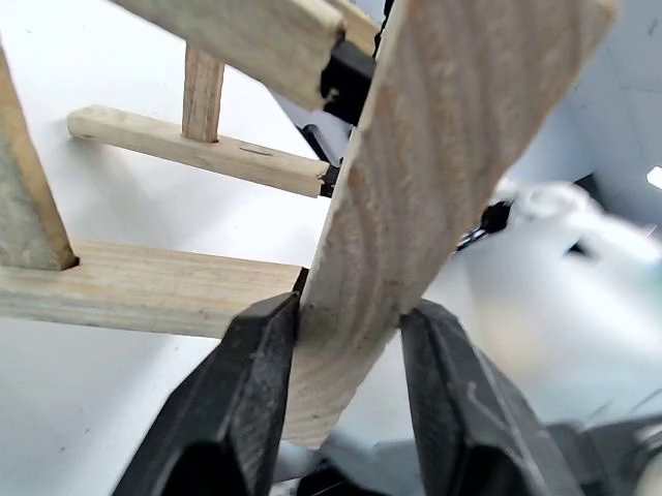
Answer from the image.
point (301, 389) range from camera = 11 centimeters.
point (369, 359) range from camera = 10 centimeters.
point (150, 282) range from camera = 11 centimeters.
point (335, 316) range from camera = 9 centimeters.
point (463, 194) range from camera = 7 centimeters.
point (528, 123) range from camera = 6 centimeters.
